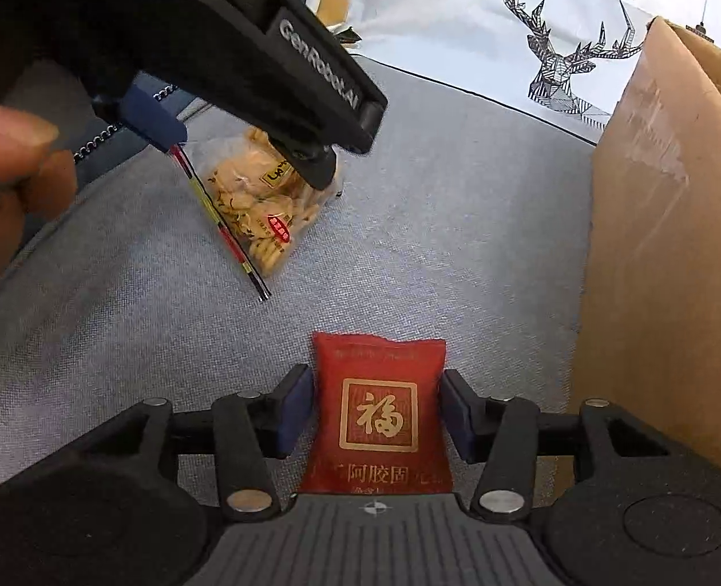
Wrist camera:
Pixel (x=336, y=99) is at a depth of 4.5 inches.
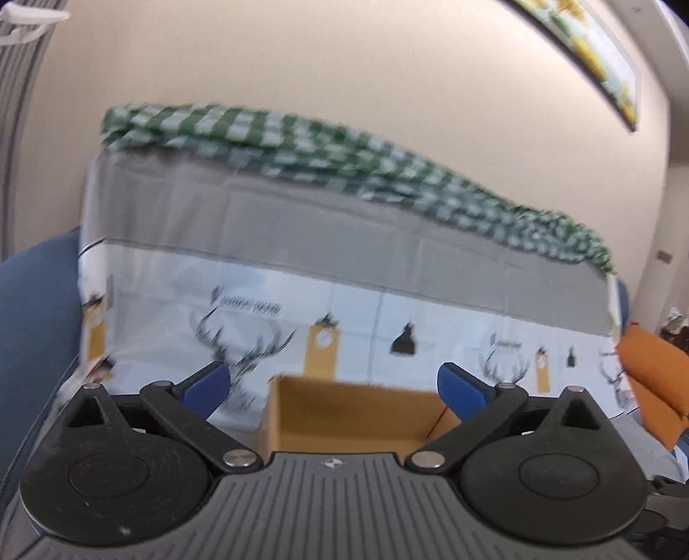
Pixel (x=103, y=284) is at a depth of 16.4 inches.
